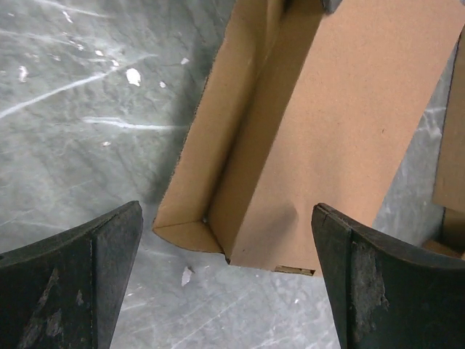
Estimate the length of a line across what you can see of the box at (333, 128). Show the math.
Actual size ≈ 12.4 cm
Endpoints: (207, 81), (403, 155)
Apparent size = √((403 − 207)² + (155 − 81)²) = 210 px
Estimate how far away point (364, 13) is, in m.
0.139
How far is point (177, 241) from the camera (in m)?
0.161
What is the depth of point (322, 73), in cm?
14.0
